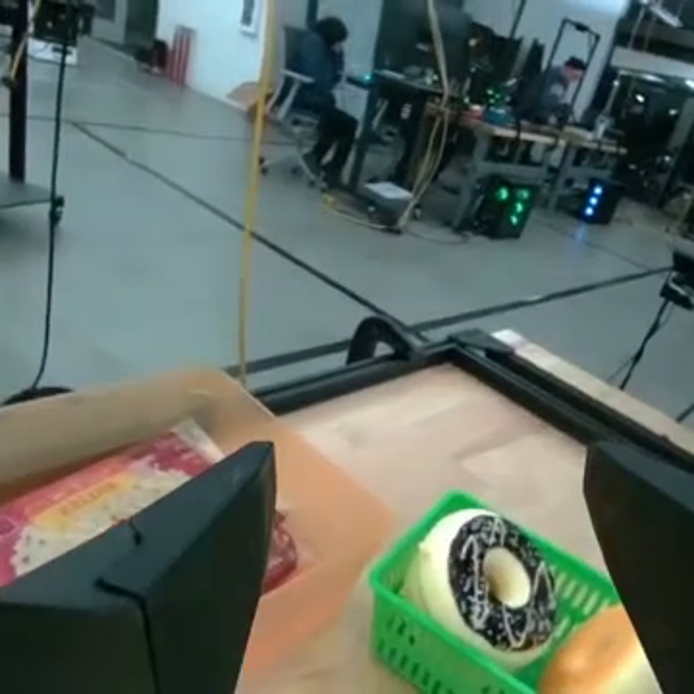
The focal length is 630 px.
Q: If a spotlight crossed the photo starting at the left edge, would it light the donut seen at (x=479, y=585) before or after lighting the centre? Format: JSON
A: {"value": "after"}
Q: Which side of the doughnut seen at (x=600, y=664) is the donut on, left or right? Format: JSON
A: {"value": "left"}
Q: To measure how far the doughnut is from the gripper, holding the tape's zero end at the gripper, which way would the tape run as seen from the camera, right or left? Format: JSON
A: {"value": "right"}
